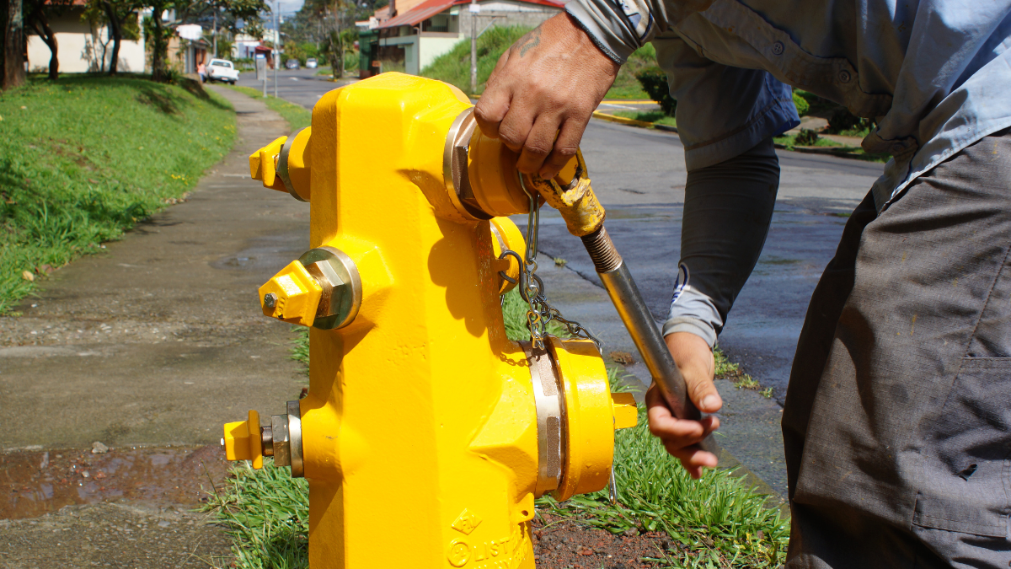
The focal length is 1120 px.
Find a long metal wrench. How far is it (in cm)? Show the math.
Location: (643, 327)
Edge pixels: (592, 234), (716, 454)
Span in pixels = √((716 - 592)² + (454 - 234)²) = 253 px
Physical span ≈ 23.9 cm
Distance = focal length · physical span / span in pixels = 1120 · 23.9 / 253 = 105.8 cm
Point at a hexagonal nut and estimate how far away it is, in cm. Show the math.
Location: (334, 287)
Edge pixels: (327, 247), (342, 327)
Span in pixels = √((342 - 327)² + (327 - 247)²) = 81 px
Physical span ≈ 7.6 cm
Distance = focal length · physical span / span in pixels = 1120 · 7.6 / 81 = 105.1 cm
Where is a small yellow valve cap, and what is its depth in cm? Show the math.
Location: (291, 296)
Edge pixels: (262, 307), (318, 283)
Span in pixels = √((318 - 262)² + (307 - 283)²) = 61 px
Physical span ≈ 5.6 cm
Distance = focal length · physical span / span in pixels = 1120 · 5.6 / 61 = 102.8 cm
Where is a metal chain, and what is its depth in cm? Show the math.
Location: (537, 286)
Edge pixels: (516, 172), (542, 348)
Span in pixels = √((542 - 516)² + (348 - 172)²) = 178 px
Physical span ≈ 18.0 cm
Distance = focal length · physical span / span in pixels = 1120 · 18.0 / 178 = 113.3 cm
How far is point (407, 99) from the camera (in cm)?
106.1
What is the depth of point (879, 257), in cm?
101.8
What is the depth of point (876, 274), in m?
1.01
